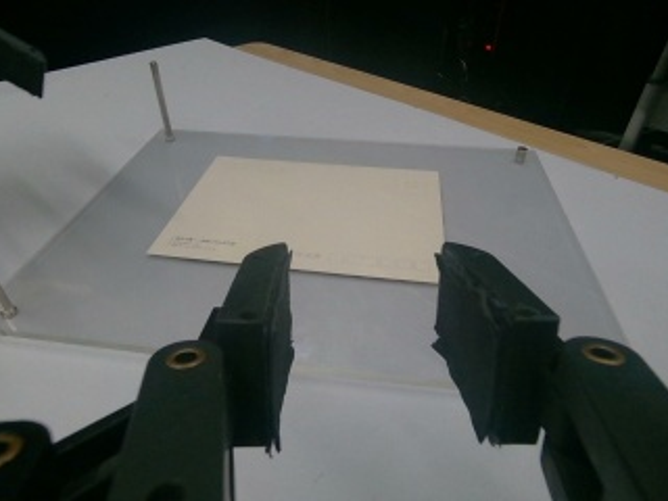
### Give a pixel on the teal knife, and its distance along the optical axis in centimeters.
Teal knife not visible

